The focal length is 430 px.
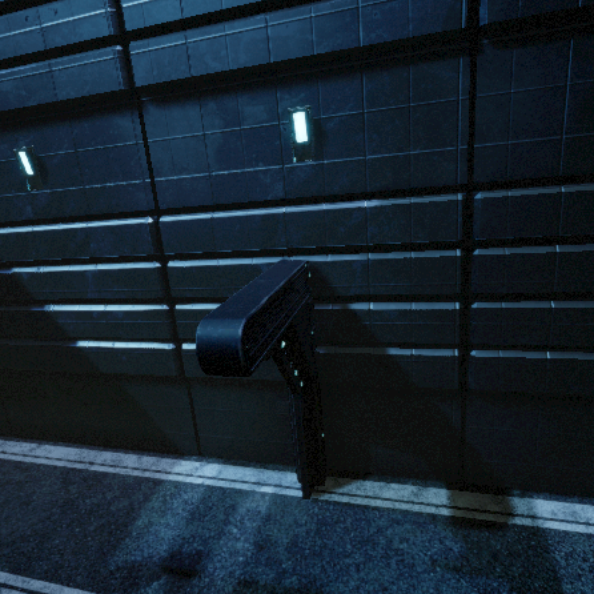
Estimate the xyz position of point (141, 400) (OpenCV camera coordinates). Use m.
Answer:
(-3.86, 2.56, 10.40)

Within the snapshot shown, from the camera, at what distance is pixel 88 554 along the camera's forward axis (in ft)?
25.9

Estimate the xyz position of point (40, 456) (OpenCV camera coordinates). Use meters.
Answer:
(-6.82, 4.23, 11.03)

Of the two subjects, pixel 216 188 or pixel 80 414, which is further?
pixel 80 414

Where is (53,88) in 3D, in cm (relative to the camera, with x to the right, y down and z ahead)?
(-484, -414, 834)

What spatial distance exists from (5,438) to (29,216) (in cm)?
678

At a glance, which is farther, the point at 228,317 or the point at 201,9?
the point at 201,9

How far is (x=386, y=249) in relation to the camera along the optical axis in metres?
7.91

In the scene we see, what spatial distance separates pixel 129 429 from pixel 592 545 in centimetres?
995

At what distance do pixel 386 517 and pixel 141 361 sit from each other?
6.21 metres

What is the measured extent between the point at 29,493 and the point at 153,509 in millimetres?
3261

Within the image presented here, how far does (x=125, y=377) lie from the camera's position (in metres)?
10.3

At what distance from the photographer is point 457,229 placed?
7.32 meters

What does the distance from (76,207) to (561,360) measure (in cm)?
1008

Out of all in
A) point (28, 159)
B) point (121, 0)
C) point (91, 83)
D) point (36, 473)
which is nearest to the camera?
point (121, 0)

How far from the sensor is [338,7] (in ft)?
22.3

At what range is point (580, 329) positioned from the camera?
7319 mm

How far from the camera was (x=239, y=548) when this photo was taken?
25.6 feet

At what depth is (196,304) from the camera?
9.08 m

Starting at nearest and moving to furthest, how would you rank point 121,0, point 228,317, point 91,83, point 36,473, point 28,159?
point 228,317 → point 121,0 → point 91,83 → point 28,159 → point 36,473

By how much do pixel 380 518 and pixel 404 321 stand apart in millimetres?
3849

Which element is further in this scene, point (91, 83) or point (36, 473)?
point (36, 473)

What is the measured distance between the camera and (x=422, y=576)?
7.05m
